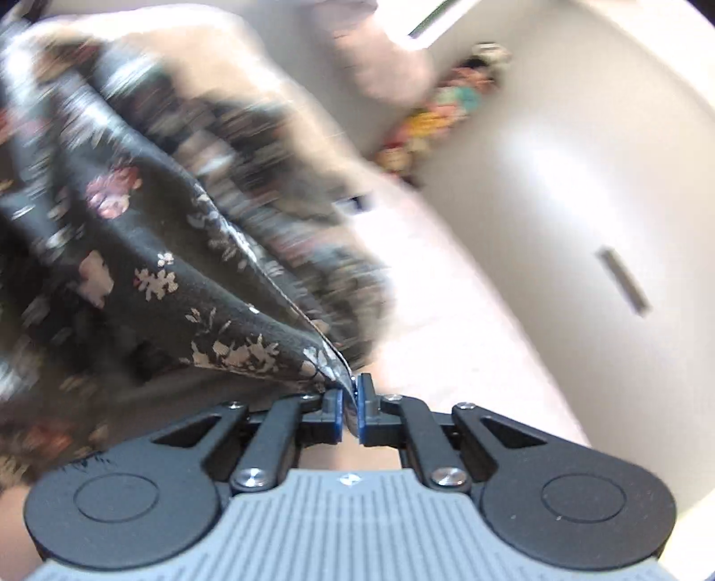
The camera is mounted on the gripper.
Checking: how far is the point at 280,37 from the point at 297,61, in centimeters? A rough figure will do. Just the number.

17

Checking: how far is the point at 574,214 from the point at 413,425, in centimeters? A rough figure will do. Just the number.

189

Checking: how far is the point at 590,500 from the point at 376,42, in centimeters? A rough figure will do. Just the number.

171

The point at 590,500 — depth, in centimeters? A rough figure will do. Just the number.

4

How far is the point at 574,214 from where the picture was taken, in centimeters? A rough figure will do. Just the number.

147

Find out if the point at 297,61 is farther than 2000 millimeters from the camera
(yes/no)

No.

